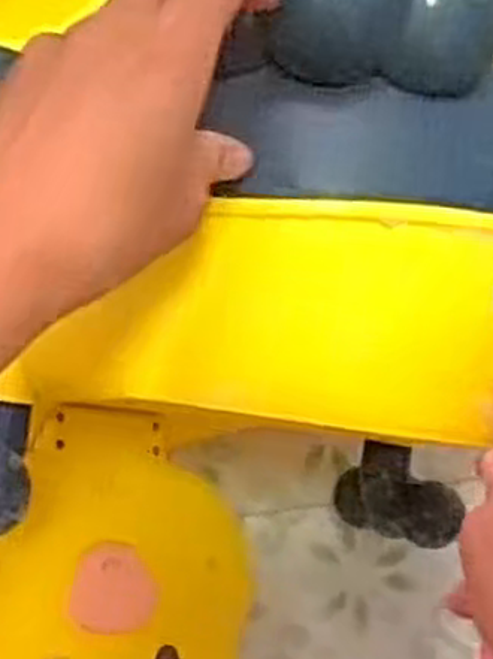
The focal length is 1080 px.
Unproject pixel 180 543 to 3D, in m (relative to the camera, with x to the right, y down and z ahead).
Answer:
(-0.041, 0.129, 0.650)

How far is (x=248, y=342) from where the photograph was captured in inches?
15.59

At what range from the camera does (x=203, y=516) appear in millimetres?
673

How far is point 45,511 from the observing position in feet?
1.93

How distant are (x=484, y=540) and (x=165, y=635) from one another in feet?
1.15

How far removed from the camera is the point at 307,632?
714 millimetres

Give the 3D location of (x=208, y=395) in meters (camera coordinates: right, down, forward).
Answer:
(-0.014, 0.024, 0.402)

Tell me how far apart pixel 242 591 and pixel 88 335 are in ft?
1.06

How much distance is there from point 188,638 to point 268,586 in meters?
0.09

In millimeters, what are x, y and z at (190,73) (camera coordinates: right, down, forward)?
(-16, -71, 301)

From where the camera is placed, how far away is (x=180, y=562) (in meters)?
0.65

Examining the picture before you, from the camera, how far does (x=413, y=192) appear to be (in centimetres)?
40.5

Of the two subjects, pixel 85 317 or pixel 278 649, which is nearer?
pixel 85 317

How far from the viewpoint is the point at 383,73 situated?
15.34 inches

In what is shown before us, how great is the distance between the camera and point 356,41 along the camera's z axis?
38.2cm

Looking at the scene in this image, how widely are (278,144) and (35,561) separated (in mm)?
294

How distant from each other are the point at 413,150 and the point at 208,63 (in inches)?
4.61

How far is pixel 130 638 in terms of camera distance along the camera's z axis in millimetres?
615

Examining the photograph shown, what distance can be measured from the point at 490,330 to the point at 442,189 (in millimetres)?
55
